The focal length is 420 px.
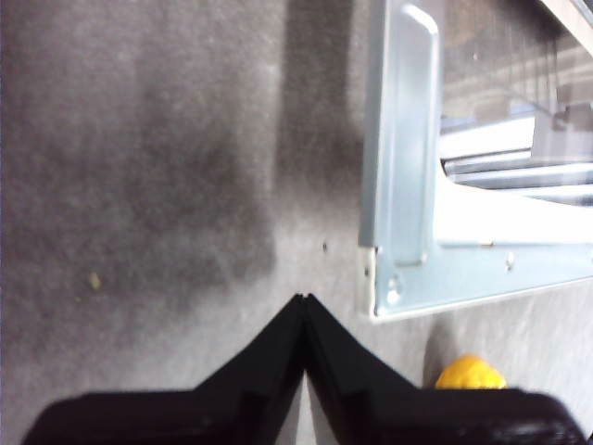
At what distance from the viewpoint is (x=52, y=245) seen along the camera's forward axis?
105 mm

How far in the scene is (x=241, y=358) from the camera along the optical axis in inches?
3.56

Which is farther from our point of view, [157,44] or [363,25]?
[363,25]

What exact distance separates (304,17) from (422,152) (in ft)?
0.23

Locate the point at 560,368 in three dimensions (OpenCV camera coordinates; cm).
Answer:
(23.7, 13.4, 39.0)

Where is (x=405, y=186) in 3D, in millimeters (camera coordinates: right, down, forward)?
(28, -10, 117)

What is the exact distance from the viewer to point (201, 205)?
0.13m

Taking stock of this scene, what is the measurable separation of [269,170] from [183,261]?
0.04 metres

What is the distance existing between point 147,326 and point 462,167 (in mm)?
184

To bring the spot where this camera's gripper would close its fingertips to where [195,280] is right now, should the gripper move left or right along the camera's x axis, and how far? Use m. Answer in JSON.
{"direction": "left", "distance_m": 0.035}

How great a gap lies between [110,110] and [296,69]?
0.221 feet

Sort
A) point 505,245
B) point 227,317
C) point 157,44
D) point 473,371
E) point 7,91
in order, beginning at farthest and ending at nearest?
1. point 473,371
2. point 505,245
3. point 227,317
4. point 157,44
5. point 7,91

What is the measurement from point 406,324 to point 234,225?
11.6 centimetres

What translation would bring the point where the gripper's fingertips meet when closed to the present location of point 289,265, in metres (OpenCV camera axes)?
(-0.006, -0.014, 0.034)

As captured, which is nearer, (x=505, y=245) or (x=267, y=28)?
(x=267, y=28)

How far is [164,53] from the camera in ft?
0.39

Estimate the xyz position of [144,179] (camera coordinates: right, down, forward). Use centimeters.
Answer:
(-4.5, -1.2, 11.8)

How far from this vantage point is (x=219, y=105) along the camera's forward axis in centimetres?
13.2

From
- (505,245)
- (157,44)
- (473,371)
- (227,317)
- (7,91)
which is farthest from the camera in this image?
(473,371)

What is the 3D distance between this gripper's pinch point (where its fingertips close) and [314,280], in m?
0.04

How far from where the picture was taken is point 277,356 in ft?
0.30

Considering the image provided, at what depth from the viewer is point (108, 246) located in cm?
11.4

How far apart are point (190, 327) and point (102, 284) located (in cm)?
3.1

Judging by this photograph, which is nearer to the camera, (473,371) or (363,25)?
(363,25)

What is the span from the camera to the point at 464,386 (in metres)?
0.21

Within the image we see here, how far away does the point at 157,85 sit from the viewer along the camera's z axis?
0.12m

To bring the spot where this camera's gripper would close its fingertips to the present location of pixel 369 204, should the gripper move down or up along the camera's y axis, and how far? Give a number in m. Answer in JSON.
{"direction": "up", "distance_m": 0.035}
